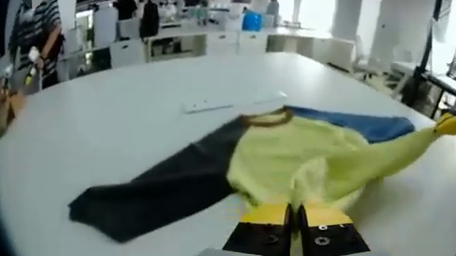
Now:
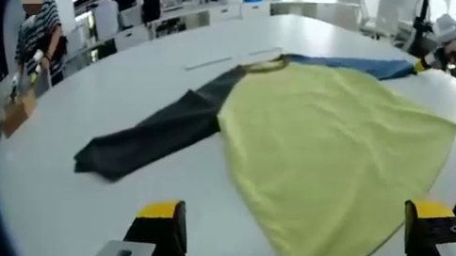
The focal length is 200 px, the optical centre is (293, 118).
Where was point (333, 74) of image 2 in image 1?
[336, 134]
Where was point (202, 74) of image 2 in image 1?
[202, 122]
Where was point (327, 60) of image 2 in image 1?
[330, 116]
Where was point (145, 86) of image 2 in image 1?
[141, 122]
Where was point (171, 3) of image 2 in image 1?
[169, 18]
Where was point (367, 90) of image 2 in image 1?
[371, 154]
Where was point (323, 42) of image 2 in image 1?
[325, 92]
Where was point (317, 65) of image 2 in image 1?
[320, 121]
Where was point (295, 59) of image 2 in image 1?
[298, 113]
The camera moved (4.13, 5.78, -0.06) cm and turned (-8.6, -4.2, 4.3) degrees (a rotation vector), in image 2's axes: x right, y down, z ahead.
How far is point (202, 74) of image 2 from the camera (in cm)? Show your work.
Same point in image 1: (202, 122)
Lens distortion: too large to triangulate
Estimated depth ≈ 42.2 cm
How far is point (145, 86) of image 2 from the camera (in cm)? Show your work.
Same point in image 1: (141, 122)
Lens distortion: too large to triangulate
Estimated depth ≈ 38.4 cm
